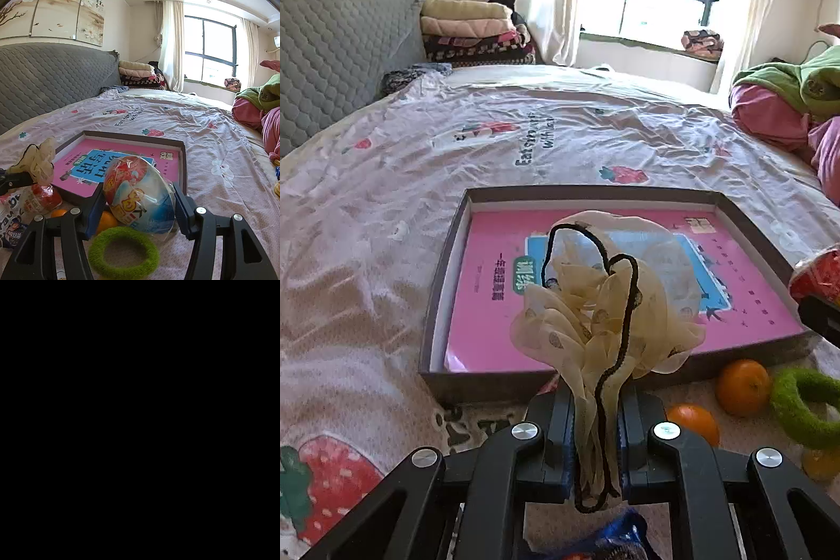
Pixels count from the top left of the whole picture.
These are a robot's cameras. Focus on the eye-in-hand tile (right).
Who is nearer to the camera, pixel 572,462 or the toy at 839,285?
Pixel 572,462 is nearer.
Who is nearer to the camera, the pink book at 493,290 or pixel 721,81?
The pink book at 493,290 is nearer.
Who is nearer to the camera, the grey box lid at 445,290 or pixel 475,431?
Pixel 475,431 is nearer.
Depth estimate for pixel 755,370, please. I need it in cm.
Looks like 17.4cm.
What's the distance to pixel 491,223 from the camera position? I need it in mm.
Its depth is about 332mm.
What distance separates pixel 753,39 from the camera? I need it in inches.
Roughly 74.9in from the viewpoint.
